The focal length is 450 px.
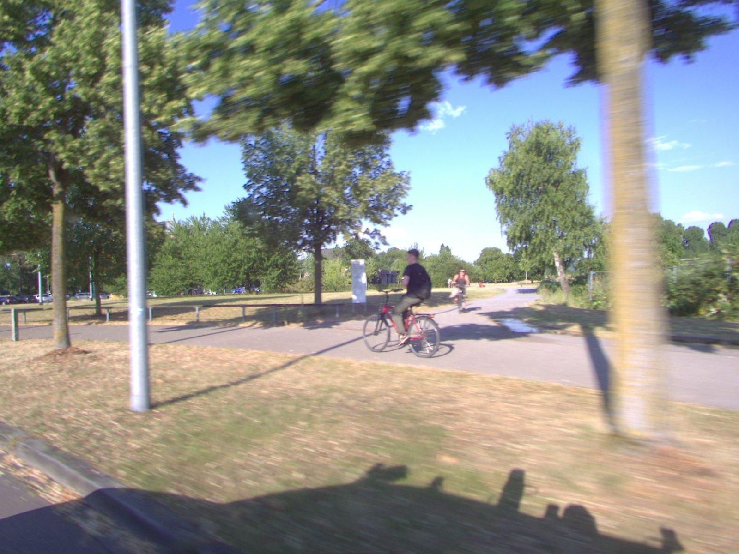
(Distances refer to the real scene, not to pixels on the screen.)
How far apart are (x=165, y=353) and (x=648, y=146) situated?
30.2ft

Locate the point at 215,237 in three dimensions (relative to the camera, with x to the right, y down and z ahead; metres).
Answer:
(-15.65, -3.81, 45.36)

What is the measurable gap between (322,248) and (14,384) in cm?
1127

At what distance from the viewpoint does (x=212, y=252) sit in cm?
4575

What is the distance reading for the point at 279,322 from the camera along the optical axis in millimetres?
14486

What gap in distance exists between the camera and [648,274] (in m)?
3.25

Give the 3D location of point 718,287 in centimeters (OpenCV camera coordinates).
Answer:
(1166, 34, 1561)

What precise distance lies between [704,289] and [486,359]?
41.4 ft

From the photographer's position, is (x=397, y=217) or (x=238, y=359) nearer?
(x=238, y=359)

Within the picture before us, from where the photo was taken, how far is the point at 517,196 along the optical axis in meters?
29.7

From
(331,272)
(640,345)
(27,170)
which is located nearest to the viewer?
(640,345)

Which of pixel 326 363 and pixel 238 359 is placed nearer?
pixel 326 363

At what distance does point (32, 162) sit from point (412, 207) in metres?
11.8

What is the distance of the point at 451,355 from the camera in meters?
8.20

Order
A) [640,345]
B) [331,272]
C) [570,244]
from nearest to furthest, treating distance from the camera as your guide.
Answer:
[640,345]
[570,244]
[331,272]

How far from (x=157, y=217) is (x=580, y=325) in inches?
417

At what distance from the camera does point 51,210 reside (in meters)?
10.2

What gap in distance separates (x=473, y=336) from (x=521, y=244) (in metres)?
23.7

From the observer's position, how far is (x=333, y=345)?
32.8 ft

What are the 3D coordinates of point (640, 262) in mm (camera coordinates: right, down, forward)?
(1898, -96, 3259)

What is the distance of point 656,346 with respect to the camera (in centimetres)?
321

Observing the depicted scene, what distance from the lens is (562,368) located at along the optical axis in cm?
683

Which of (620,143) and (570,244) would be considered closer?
(620,143)
